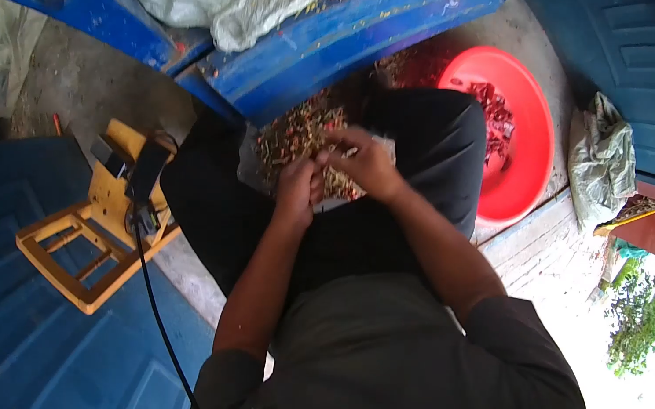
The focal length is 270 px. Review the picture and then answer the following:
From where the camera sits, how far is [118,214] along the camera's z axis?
0.565 meters

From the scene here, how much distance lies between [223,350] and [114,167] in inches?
19.20

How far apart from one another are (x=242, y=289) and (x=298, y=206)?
0.153 m

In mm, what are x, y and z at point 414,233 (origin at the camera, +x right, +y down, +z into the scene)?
(130, 42, 385)

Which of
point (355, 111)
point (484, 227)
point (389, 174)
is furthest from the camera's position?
point (484, 227)

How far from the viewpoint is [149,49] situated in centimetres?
22.1

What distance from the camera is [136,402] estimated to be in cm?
41.6

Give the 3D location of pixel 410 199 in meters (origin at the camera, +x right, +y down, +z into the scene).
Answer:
(0.120, -0.008, 0.378)

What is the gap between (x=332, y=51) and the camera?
0.446 m

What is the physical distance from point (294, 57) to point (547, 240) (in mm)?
1610

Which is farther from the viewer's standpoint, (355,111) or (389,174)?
(355,111)

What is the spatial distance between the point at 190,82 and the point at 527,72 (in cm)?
109.1

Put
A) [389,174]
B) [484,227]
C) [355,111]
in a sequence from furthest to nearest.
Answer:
[484,227] → [355,111] → [389,174]

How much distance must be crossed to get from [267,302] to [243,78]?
13.36 inches

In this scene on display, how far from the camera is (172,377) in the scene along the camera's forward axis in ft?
1.833

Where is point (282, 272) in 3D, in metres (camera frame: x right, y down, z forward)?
(-0.069, 0.104, 0.400)

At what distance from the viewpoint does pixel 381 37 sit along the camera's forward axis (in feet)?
1.628

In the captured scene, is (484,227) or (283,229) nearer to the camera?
(283,229)

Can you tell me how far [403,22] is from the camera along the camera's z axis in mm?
471

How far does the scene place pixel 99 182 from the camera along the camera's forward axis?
1.751 feet

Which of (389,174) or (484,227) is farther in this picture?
(484,227)

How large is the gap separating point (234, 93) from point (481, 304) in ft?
1.597

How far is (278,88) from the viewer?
466 mm
